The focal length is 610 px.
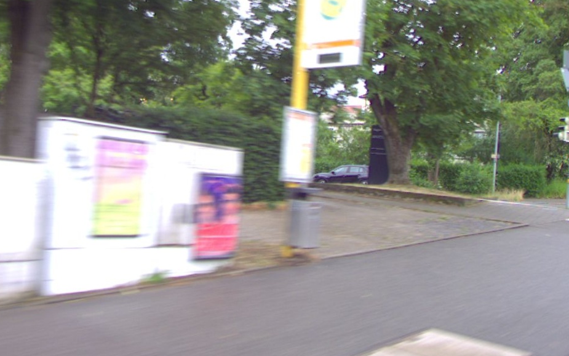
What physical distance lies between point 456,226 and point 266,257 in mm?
6159

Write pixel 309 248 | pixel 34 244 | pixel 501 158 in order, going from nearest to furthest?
1. pixel 34 244
2. pixel 309 248
3. pixel 501 158

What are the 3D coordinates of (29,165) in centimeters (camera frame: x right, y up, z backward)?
(-211, 9, -480)

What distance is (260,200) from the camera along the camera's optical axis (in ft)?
44.0

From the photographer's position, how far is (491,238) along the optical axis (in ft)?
36.6

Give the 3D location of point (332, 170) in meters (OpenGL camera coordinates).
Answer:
(2.69, 0.41, -37.30)

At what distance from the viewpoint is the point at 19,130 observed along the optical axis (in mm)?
10200

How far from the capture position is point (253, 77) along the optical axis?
550 inches

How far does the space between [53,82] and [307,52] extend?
843 inches

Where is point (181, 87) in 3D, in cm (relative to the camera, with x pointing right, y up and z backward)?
(-370, 311, -2165)

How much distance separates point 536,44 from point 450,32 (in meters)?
25.8

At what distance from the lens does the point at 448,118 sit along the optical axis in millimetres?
20111

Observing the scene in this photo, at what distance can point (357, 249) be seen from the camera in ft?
29.0

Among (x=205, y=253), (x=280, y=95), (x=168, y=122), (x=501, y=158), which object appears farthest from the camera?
(x=501, y=158)

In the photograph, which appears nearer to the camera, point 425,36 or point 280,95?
point 280,95

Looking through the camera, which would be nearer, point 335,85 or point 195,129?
point 195,129

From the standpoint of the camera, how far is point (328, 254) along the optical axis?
8.18 metres

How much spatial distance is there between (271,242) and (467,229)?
16.2ft

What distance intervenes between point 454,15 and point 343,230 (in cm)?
1054

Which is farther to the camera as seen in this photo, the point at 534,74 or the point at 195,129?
the point at 534,74

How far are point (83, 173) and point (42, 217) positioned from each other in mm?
555

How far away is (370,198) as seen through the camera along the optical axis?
17.1m

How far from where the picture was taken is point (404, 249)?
9312 millimetres
